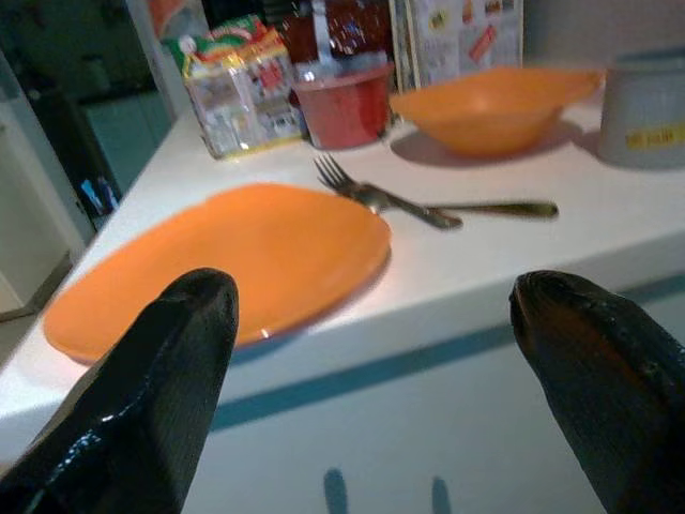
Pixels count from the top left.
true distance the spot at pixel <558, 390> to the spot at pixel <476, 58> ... 54.1 cm
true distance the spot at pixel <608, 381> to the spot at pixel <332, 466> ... 29.5 cm
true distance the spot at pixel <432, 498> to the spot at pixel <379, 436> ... 10.9 cm
